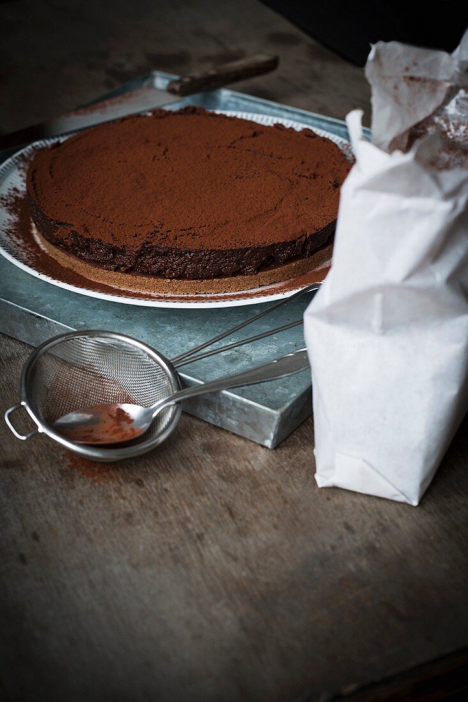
the fine mesh sieve at (113, 381) depth estimate (metres)	0.625
depth at the wooden knife handle at (223, 75) (metres)	0.952
camera-nearest of the chocolate tart at (189, 197) and the metal spoon at (142, 418)	metal spoon
pixel (209, 413) z-depth (metres)	0.615
camera distance pixel (231, 136) minus pixel (106, 522) (metres)	0.223
